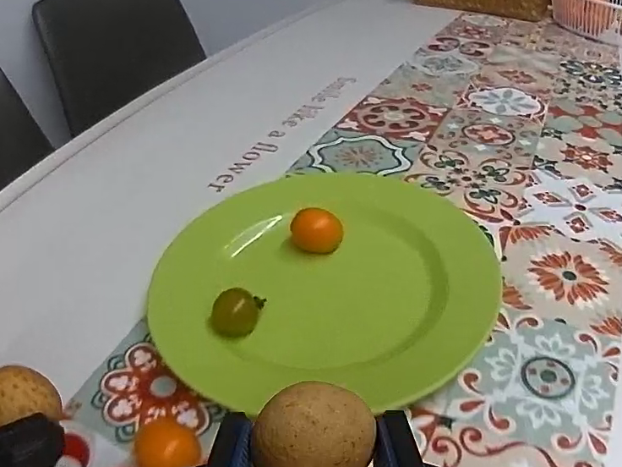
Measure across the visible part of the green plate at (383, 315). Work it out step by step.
True size ≈ 21.7 cm
Opposite edges: (148, 296), (501, 289)
Size in pixels = √((501 − 148)² + (296 − 289)²) = 353 px
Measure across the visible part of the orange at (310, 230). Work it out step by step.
True size ≈ 3.5 cm
Opposite edges: (290, 230), (342, 230)
Size in pixels = 342 − 290 = 52 px
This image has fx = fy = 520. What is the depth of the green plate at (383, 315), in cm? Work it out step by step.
Depth = focal length × true size ÷ size in pixels = 520 × 21.7 ÷ 353 = 32.0 cm
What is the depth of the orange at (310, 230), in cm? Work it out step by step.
Depth = focal length × true size ÷ size in pixels = 520 × 3.5 ÷ 52 = 35.0 cm
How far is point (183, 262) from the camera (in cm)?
34.4
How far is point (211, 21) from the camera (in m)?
1.333
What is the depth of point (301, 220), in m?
0.346
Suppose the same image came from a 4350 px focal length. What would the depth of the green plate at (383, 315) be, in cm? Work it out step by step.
Depth = focal length × true size ÷ size in pixels = 4350 × 21.7 ÷ 353 = 267.4 cm
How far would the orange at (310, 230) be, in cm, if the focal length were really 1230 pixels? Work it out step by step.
Depth = focal length × true size ÷ size in pixels = 1230 × 3.5 ÷ 52 = 82.8 cm
